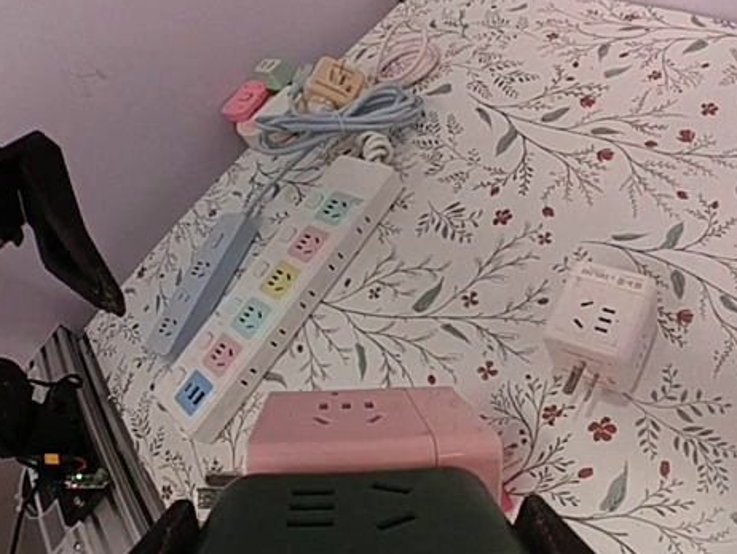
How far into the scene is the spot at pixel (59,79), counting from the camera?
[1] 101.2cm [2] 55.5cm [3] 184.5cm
2
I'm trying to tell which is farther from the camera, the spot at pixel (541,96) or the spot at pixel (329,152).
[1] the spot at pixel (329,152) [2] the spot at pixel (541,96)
1
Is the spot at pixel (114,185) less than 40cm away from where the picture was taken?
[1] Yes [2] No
2
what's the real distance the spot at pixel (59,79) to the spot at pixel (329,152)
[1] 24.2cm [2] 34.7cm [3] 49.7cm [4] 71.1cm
2
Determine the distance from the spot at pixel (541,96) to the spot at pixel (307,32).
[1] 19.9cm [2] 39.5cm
2
